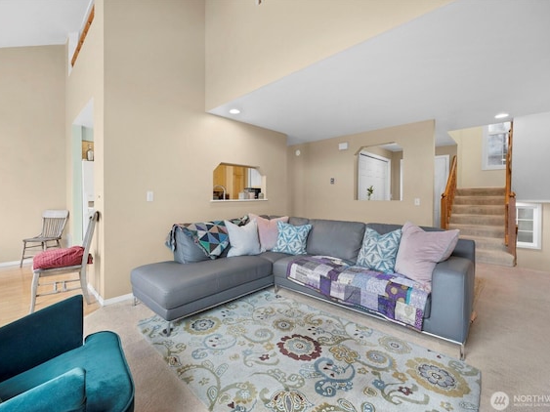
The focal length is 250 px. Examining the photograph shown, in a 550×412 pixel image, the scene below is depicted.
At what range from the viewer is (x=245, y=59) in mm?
3010

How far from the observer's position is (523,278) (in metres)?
3.62

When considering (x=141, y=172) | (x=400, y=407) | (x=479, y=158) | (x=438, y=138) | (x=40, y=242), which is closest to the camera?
(x=400, y=407)

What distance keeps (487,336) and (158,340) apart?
8.85 feet

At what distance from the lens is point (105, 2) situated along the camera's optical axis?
103 inches

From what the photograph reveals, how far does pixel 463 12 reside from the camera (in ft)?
5.76

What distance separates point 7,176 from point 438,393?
606 centimetres

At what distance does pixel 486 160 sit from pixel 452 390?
6956 mm

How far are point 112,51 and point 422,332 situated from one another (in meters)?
4.00

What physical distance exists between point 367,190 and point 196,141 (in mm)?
4500

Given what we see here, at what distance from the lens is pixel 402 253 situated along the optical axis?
7.76 feet

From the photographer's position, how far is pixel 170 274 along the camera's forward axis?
2310mm

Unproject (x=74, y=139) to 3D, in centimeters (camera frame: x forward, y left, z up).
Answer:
(419, 338, 113)

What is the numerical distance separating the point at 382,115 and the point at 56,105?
555 centimetres

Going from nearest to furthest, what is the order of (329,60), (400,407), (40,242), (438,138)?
(400,407)
(329,60)
(40,242)
(438,138)

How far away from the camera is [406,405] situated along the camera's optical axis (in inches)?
55.7

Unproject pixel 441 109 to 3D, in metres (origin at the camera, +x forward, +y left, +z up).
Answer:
(3.59, -2.28, 1.33)

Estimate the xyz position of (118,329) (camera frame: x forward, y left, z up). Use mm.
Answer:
(2190, 1376, -1085)

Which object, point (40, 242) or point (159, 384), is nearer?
point (159, 384)

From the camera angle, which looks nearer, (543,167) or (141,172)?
(141,172)

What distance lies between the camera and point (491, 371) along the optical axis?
5.63 feet

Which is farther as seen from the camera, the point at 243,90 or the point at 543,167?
the point at 543,167

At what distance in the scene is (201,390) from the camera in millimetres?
1504
